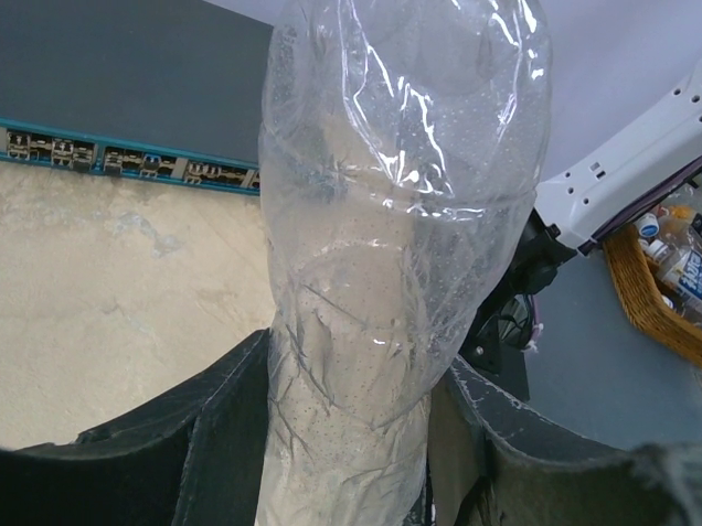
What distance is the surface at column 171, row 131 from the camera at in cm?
44.8
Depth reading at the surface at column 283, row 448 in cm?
10.9
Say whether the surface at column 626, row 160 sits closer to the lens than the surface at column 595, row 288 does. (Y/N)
Y
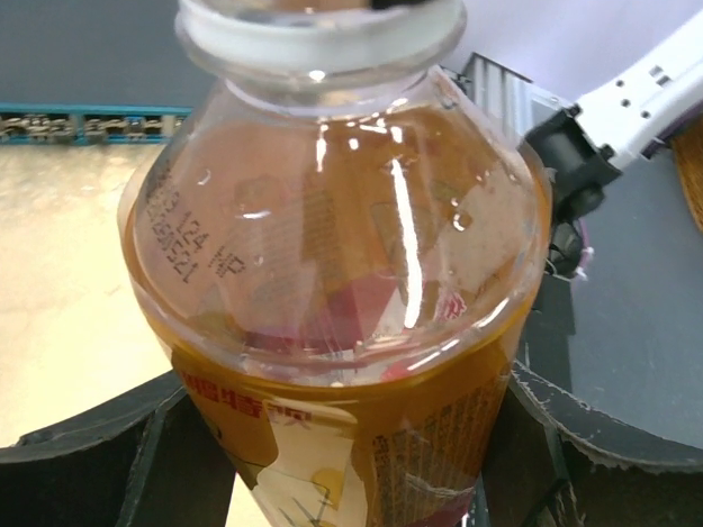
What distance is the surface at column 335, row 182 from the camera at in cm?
6.5
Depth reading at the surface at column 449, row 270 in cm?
6.6
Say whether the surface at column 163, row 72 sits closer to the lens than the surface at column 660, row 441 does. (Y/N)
N
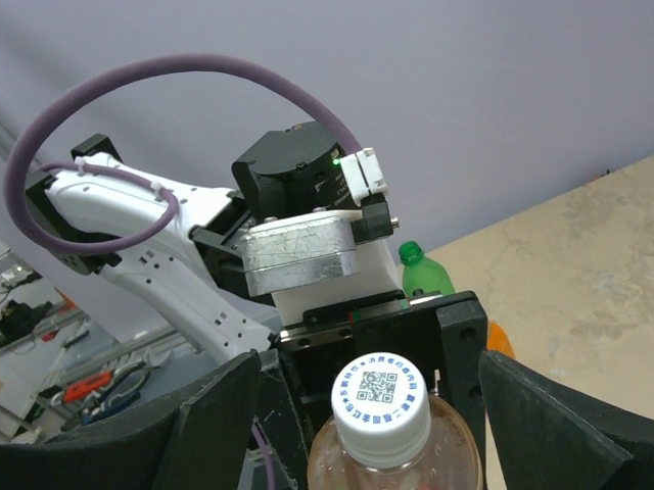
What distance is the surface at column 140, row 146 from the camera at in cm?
73.2
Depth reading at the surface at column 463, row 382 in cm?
20.1
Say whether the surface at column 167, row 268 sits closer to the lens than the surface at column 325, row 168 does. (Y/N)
N
